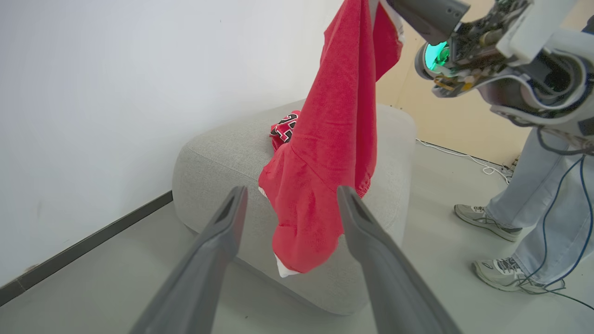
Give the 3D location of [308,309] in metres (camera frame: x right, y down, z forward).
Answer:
(0.029, 0.367, 0.549)

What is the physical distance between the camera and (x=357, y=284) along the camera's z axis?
397mm

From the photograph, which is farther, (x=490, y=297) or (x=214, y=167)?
(x=490, y=297)

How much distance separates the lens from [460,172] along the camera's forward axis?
1383 mm

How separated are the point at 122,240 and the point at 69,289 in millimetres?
158

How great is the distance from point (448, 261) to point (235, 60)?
1.031 metres

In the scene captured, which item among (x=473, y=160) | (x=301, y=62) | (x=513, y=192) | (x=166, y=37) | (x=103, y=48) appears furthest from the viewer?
(x=473, y=160)

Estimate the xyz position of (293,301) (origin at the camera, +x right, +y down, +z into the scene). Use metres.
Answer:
(-0.008, 0.352, 0.561)

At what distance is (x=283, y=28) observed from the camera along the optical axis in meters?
1.018

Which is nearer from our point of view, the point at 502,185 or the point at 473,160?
the point at 502,185

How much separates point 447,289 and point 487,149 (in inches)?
51.22

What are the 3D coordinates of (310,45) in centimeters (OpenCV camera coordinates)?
(7.7, -66.4, 130.5)

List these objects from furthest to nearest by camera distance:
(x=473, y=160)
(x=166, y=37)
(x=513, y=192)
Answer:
(x=473, y=160)
(x=513, y=192)
(x=166, y=37)

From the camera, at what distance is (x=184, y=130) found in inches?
29.11

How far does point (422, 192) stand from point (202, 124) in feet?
3.459

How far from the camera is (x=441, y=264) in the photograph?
0.748m

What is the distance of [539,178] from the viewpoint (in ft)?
2.410

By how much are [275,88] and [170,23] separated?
62.9 centimetres

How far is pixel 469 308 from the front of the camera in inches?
24.43

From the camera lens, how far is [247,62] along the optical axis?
0.883 meters

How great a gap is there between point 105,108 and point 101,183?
7.60 inches

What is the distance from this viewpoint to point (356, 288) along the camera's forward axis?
0.401 meters

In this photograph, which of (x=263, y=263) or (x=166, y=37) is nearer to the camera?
(x=263, y=263)
